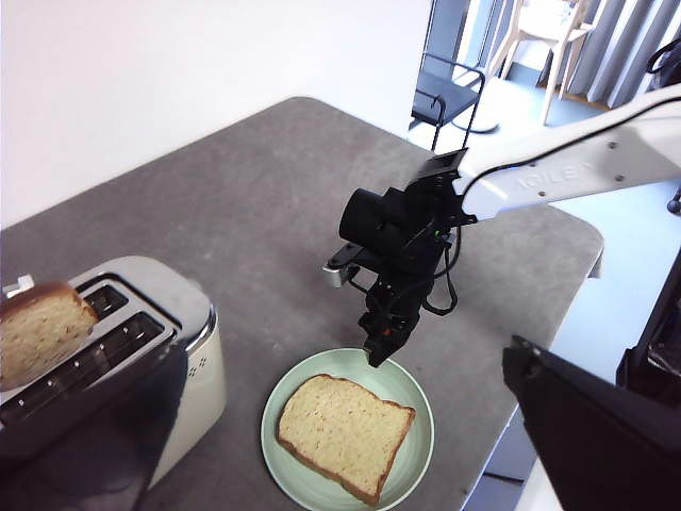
Taken left-right from the claw, the toaster is located 7.8 in to the left.
The forward offset of the toaster from the gripper's fingertips along the approach axis is 12.2 in.
